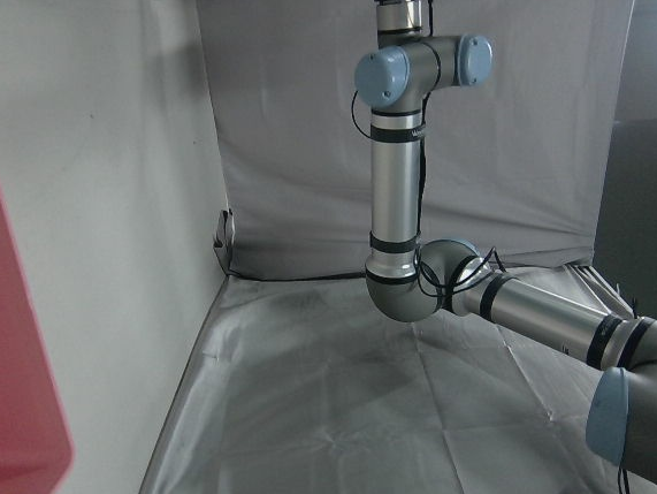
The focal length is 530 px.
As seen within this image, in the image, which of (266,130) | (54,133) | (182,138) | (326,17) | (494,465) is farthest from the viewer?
(266,130)

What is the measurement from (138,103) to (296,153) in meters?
0.519

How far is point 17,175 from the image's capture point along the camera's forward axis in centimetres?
51.9

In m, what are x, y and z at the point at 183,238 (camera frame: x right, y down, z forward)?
(-0.276, -0.015, 1.004)

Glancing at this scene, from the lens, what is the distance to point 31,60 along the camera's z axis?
0.552m

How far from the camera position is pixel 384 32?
33.99 inches

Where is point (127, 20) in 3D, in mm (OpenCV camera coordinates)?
(-306, -344, 803)

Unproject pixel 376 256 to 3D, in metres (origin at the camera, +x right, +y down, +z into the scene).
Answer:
(0.080, 0.015, 0.887)

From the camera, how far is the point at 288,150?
1.294m

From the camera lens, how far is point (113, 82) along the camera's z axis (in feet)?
2.432

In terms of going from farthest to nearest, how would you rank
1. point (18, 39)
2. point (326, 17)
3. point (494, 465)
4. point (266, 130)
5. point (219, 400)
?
1. point (266, 130)
2. point (326, 17)
3. point (219, 400)
4. point (494, 465)
5. point (18, 39)

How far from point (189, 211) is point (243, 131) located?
12.51 inches

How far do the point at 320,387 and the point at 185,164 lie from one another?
0.506 m

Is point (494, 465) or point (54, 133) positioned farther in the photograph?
point (494, 465)

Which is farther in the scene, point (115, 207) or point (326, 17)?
point (326, 17)

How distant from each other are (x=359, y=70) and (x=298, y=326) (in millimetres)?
597

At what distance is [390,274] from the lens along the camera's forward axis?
2.889 feet

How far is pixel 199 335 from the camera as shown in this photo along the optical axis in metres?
1.064

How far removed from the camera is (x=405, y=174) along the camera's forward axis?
2.650ft

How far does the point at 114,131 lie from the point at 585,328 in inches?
29.69

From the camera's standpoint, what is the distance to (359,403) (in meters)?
0.948

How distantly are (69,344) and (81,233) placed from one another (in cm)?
13.4

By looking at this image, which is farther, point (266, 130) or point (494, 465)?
point (266, 130)
